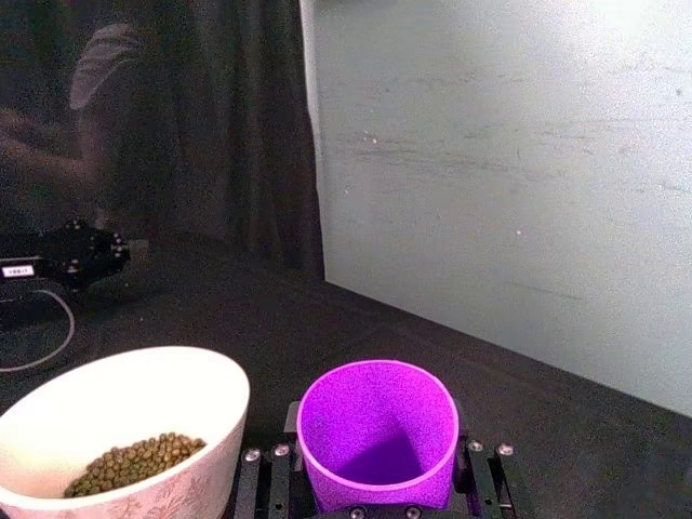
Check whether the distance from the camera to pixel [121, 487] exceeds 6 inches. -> Yes.
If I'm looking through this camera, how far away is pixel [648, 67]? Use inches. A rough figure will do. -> 20
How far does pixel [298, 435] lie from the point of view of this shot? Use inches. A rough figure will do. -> 5
